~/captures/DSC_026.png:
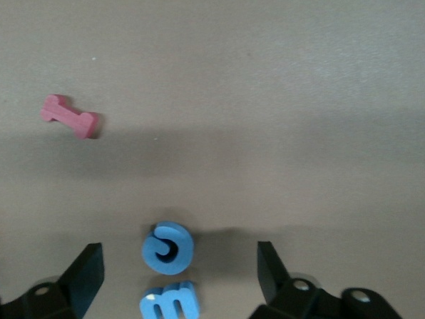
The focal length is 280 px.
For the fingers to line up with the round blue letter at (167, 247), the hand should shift 0.8 centimetres left.
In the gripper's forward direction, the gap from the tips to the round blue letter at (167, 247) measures 0.8 centimetres.
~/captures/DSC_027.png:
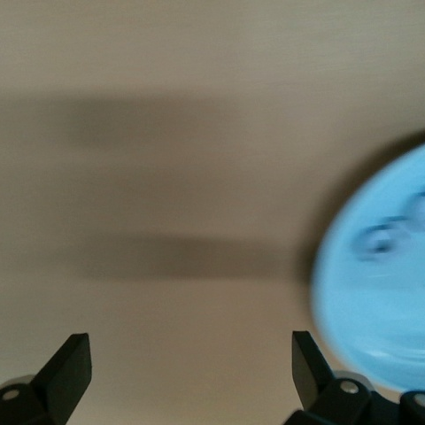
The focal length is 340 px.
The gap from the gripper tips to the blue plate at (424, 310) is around 18.2 centimetres.
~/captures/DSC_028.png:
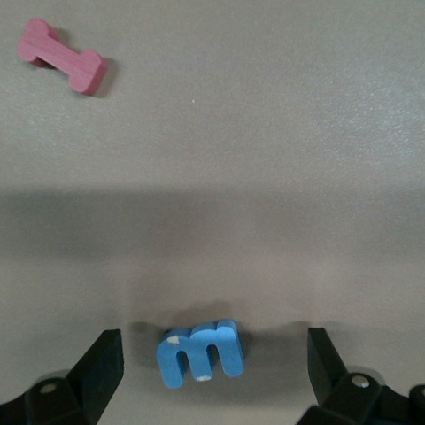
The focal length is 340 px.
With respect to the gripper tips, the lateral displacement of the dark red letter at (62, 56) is 5.8 centimetres left.
